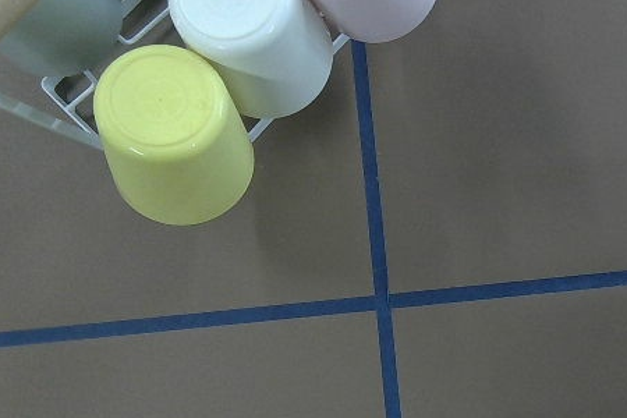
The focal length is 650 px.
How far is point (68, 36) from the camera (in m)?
0.347
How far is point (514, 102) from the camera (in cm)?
44.3
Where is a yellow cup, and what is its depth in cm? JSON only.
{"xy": [177, 145], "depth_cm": 28.7}
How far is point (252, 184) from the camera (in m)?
0.439
